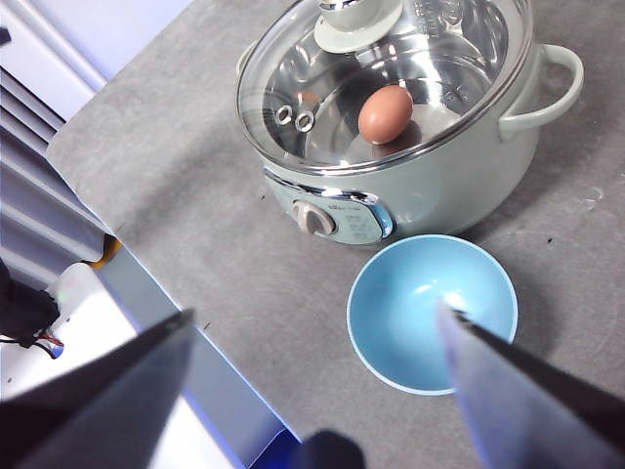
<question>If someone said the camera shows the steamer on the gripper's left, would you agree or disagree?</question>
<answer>Disagree.</answer>
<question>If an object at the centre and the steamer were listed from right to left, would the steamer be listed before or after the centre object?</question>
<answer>Before.</answer>
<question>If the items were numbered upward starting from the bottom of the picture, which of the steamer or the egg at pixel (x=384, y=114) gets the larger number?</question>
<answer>The egg.</answer>
